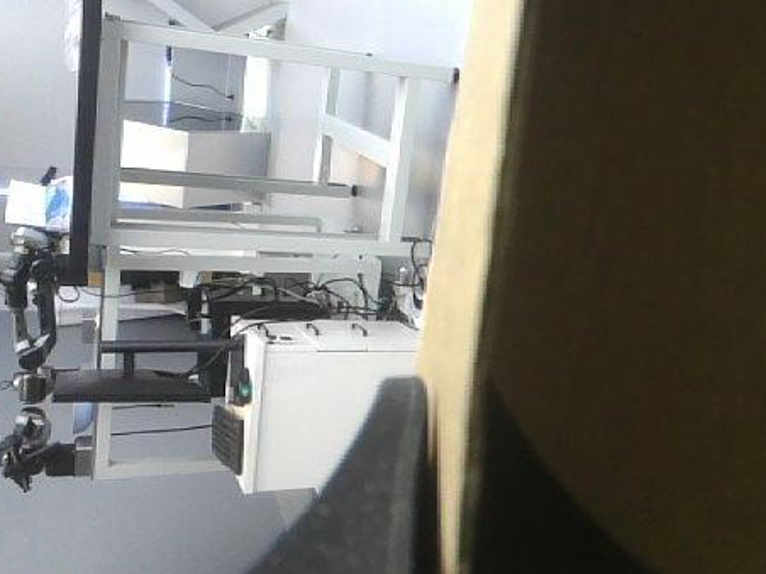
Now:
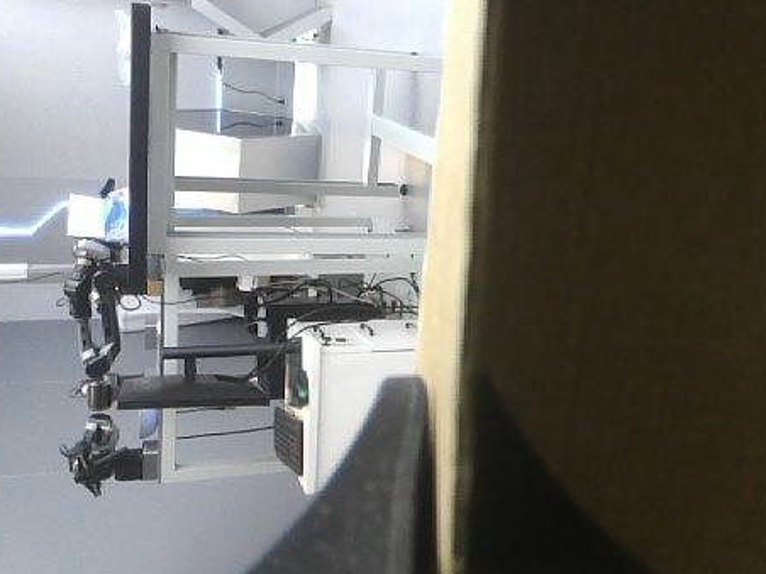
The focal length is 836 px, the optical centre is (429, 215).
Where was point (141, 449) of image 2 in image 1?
[74, 444]
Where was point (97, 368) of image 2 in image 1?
[31, 360]
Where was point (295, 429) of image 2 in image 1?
[235, 427]
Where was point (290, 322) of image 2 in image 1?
[234, 319]
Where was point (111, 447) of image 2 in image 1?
[42, 442]
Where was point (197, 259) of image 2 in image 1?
[139, 253]
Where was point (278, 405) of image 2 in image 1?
[218, 403]
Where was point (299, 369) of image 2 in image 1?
[241, 367]
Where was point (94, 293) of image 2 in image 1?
[30, 283]
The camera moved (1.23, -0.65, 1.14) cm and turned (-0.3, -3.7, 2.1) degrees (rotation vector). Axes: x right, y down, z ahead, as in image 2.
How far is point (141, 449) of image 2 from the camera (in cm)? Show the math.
Match in image 1: (74, 444)
Lens distortion: small
Corrected for the turn = (74, 444) rotated by (0.3, 3.7, -2.1) degrees = (145, 445)
Parallax in x = 145 - 141 = 4 px, too small to triangulate
Depth: about 289.2 cm
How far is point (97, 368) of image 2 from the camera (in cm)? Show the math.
Match in image 1: (31, 360)
Lens distortion: small
Corrected for the turn = (31, 360) rotated by (0.3, 3.7, -2.1) degrees = (101, 365)
Parallax in x = 101 - 97 = 4 px, too small to triangulate
Depth: about 271.8 cm
